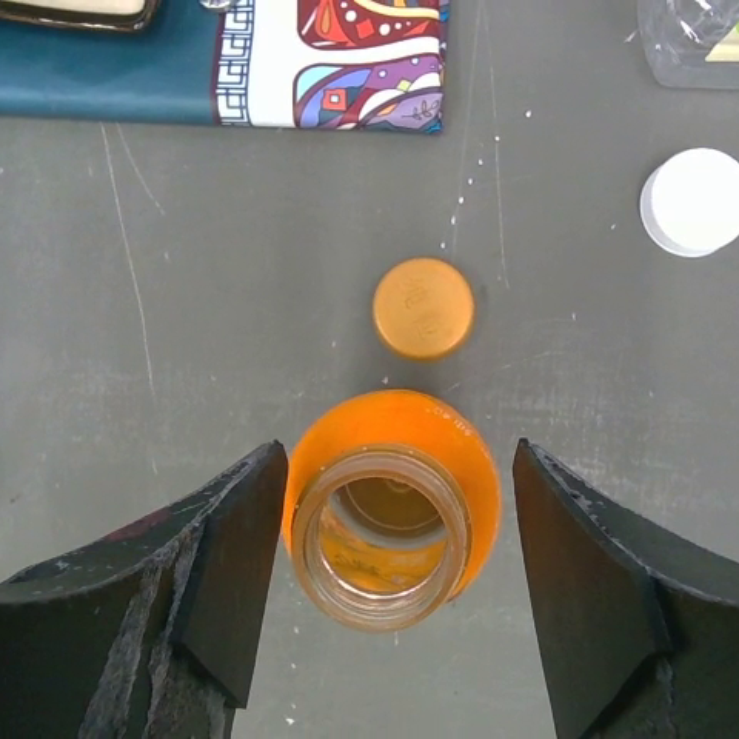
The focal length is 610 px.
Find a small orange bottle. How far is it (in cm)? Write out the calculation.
Location: (407, 558)
Edges: (391, 391), (391, 630)
Apparent size = 630 − 391 = 239 px
Actual size ≈ 6.5 cm
Depth = focal length × actual size ÷ apparent size = 610 × 6.5 ÷ 239 = 16.6 cm
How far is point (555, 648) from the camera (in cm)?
11.1
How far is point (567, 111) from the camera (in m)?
0.242
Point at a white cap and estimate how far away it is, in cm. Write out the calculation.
Location: (698, 199)
Edges: (657, 243), (738, 163)
Apparent size = √((738 − 657)² + (243 − 163)²) = 114 px
Actual size ≈ 4.3 cm
Depth = focal length × actual size ÷ apparent size = 610 × 4.3 ÷ 114 = 23.0 cm
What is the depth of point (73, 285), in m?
0.244
